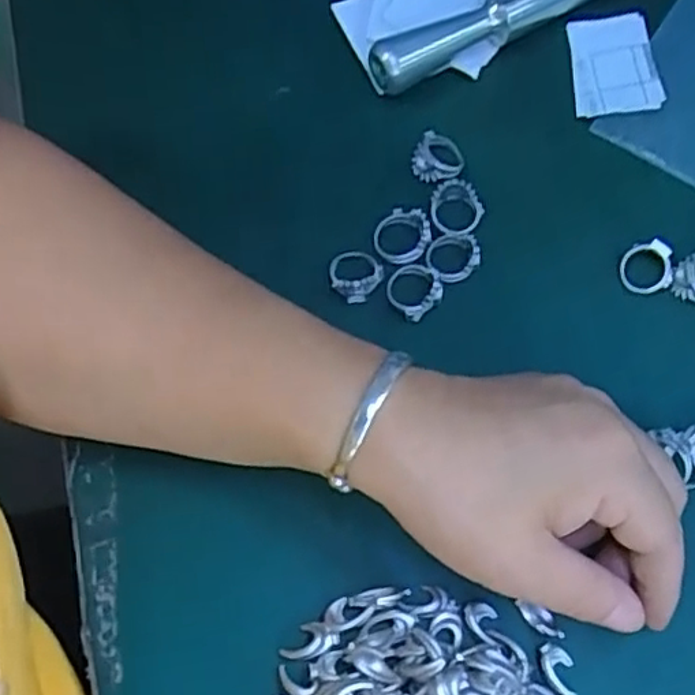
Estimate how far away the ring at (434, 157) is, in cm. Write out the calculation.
Opposite edges: (410, 162), (464, 162)
Real span ≈ 2.3 cm
Apparent span = 464 - 410 = 54 px
Focal length ≈ 770 px
Depth = focal length · real span / apparent span = 770 · 2.3 / 54 = 32.8 cm
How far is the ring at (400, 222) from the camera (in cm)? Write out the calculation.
Opposite edges: (373, 236), (432, 236)
Real span ≈ 2.4 cm
Apparent span = 432 - 373 = 59 px
Depth = focal length · real span / apparent span = 770 · 2.4 / 59 = 31.3 cm
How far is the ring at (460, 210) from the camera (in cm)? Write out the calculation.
Opposite edges: (456, 178), (457, 235)
Real span ≈ 2.4 cm
Apparent span = √((457 - 456)² + (235 - 178)²) = 57 px
Depth = focal length · real span / apparent span = 770 · 2.4 / 57 = 32.4 cm
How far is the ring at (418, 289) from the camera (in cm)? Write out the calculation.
Opposite edges: (395, 270), (432, 310)
Real span ≈ 2.2 cm
Apparent span = √((432 - 395)² + (310 - 270)²) = 54 px
Depth = focal length · real span / apparent span = 770 · 2.2 / 54 = 31.4 cm
